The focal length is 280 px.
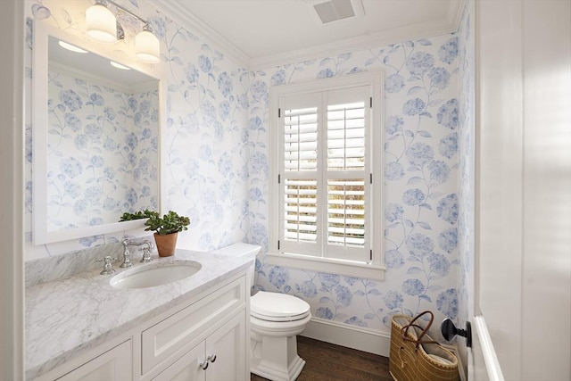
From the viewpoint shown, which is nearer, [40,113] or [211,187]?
[40,113]

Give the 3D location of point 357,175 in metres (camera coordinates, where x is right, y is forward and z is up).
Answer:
(0.57, 2.24, 0.12)

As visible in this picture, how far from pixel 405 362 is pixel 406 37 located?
2.26 m

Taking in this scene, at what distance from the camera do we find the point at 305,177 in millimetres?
2424

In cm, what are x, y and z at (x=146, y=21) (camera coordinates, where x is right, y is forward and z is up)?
(-83, 167, 100)

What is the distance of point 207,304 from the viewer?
1255 mm

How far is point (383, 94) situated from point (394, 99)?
0.10 metres

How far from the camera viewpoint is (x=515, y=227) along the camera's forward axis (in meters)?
0.41

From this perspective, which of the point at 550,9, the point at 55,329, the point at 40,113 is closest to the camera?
the point at 550,9

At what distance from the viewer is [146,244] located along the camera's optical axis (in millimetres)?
1682

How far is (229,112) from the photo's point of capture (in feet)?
7.92

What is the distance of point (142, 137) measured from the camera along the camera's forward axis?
1.66 metres

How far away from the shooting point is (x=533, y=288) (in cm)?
33

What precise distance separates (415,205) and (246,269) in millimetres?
1339

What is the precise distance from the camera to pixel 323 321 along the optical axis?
2352 mm

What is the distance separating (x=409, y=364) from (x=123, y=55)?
2470 mm

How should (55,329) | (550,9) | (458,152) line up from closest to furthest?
1. (550,9)
2. (55,329)
3. (458,152)

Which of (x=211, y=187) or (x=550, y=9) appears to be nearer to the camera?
(x=550, y=9)

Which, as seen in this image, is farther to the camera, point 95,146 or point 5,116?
point 95,146

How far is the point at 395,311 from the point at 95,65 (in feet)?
8.13

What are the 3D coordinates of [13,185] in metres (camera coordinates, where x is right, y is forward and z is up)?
(-0.37, 0.38, 0.01)

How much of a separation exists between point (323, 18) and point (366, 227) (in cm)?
156

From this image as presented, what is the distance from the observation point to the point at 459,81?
6.30 feet
